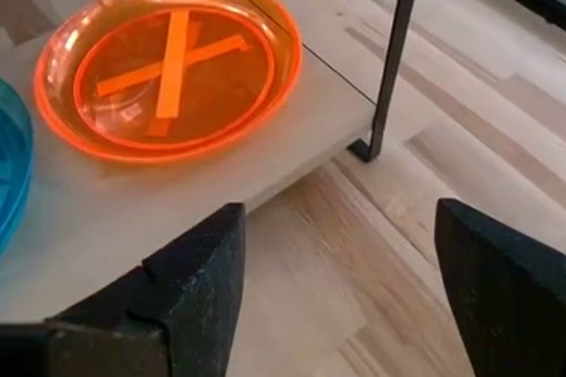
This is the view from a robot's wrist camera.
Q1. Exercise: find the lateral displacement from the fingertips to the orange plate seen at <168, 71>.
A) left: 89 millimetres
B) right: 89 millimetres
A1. A) left: 89 millimetres

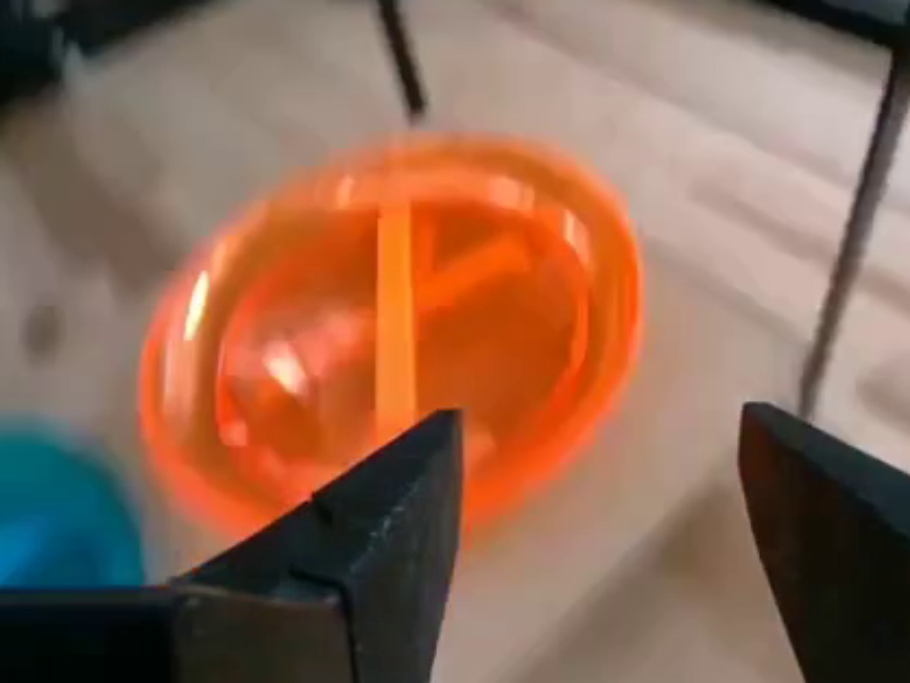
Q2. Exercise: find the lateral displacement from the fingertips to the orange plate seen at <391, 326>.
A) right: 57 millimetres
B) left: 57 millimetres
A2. B) left: 57 millimetres

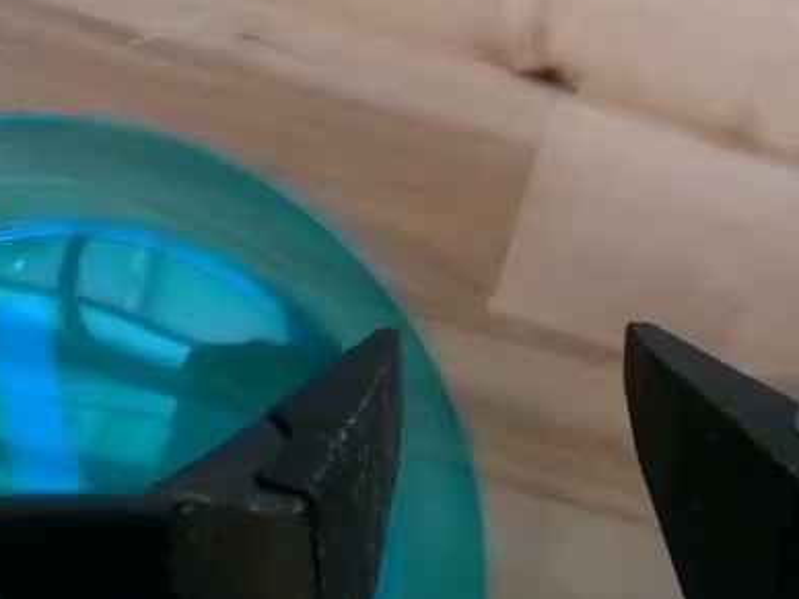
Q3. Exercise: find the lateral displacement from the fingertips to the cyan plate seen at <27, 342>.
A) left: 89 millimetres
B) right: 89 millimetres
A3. A) left: 89 millimetres

